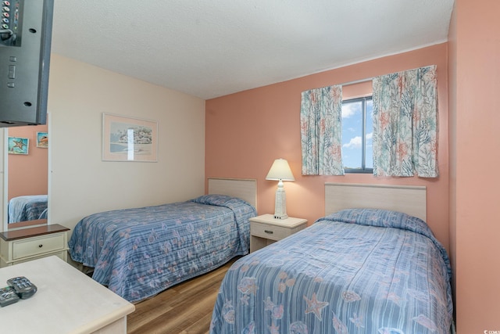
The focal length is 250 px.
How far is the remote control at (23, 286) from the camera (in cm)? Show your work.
Edge pixels: (14, 277), (32, 296)
Physical size across the line of sight ≈ 10.1 cm
Apparent size = √((32 - 14)² + (296 - 277)²) = 26 px
Depth = focal length × physical size / apparent size = 250 × 10.1 / 26 = 97.1 cm
